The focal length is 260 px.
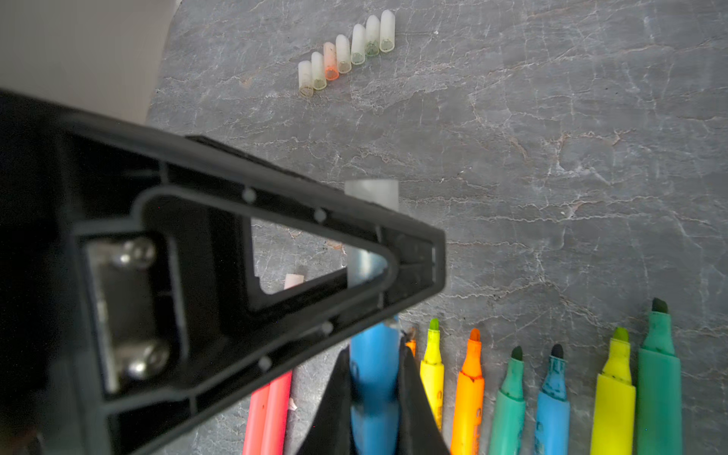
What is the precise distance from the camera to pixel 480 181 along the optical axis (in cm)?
19.8

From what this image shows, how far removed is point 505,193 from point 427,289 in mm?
151

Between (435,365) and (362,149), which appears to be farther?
(362,149)

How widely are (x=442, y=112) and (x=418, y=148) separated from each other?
37 mm

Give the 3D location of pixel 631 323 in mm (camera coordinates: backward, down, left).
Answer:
(-147, 56, -147)

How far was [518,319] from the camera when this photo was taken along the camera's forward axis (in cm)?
16.6

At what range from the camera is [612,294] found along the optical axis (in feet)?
0.50

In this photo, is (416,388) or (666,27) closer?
(416,388)

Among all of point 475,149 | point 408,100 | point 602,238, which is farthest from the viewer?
point 408,100

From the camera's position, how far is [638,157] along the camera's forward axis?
0.17 m

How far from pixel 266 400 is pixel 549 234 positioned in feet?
0.78

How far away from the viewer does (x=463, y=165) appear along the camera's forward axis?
0.675 feet

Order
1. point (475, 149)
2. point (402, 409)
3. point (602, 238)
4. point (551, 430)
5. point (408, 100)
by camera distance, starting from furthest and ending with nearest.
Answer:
point (408, 100) → point (475, 149) → point (602, 238) → point (551, 430) → point (402, 409)

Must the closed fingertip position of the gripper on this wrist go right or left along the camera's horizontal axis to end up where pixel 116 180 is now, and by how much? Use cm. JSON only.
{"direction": "left", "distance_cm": 4.4}

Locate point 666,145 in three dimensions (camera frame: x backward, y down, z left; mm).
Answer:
(-163, -43, -186)

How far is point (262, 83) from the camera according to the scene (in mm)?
325

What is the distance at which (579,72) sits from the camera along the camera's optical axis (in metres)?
0.19

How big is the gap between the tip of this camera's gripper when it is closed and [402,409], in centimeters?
3.2

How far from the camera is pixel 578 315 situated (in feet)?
0.51

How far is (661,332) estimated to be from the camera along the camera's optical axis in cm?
13.4

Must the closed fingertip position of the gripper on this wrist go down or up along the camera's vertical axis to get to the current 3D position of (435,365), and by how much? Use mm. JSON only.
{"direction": "down", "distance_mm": 37}

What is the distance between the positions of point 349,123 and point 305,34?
154 millimetres

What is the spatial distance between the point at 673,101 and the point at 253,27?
0.46m

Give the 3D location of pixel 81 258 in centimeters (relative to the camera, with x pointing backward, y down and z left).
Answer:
(-4.4, 0.6, 4.9)

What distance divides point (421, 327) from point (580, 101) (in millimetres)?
192

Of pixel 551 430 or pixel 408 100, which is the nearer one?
pixel 551 430

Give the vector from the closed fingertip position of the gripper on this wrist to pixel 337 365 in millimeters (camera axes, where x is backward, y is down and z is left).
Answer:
(9, -5, 11)
